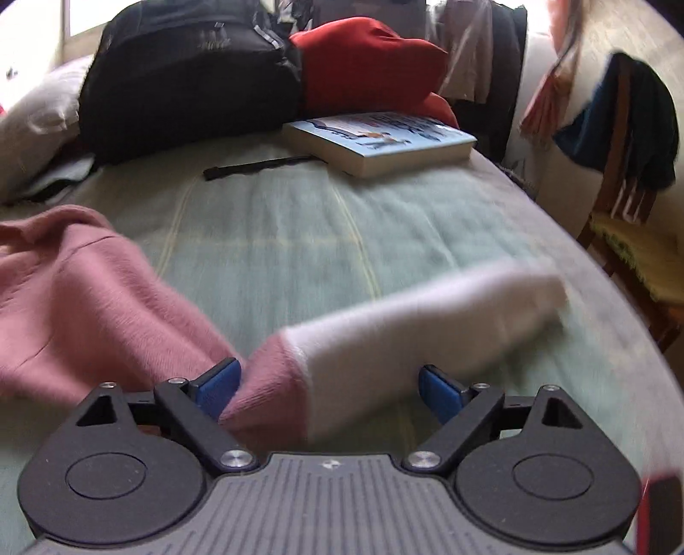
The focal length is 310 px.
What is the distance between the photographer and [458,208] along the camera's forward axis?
313mm

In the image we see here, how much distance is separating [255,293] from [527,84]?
6.194 feet

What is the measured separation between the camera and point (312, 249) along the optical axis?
0.238 m

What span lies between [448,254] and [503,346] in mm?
103

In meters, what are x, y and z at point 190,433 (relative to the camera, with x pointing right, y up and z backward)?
(-0.033, -0.033, -0.064)

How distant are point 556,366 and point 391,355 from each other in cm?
13.5

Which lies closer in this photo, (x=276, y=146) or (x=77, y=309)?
(x=77, y=309)

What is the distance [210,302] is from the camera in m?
0.192

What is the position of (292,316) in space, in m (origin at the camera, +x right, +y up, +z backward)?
(-0.023, -0.014, -0.190)

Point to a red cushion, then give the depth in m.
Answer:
(367, 68), 0.497 m

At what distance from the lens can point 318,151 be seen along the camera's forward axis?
1.245 feet

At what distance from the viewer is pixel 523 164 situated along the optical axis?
146.4 centimetres

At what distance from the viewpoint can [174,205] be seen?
0.275 meters

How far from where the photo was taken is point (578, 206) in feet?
3.468

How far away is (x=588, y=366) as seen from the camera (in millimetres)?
171

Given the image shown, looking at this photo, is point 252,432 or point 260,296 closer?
point 252,432

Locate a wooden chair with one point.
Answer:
(629, 222)

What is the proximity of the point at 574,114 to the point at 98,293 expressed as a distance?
172.6cm

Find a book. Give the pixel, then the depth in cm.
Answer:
[380, 141], 37.7 cm
